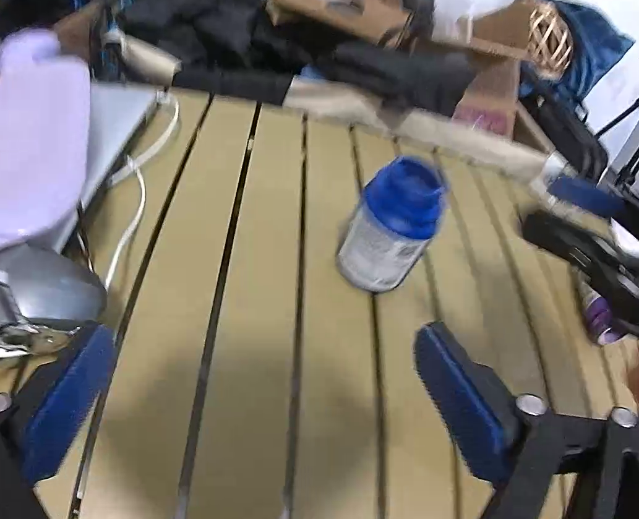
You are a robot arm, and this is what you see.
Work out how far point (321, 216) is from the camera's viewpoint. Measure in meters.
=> 0.344
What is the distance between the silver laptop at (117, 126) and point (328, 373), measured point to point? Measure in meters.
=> 0.288
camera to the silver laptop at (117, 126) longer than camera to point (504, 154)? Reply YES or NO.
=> NO
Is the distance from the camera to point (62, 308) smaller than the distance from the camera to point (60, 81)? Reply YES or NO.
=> YES
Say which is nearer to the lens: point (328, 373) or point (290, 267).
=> point (328, 373)
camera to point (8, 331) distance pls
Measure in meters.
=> 0.148
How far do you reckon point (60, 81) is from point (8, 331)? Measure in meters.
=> 0.243
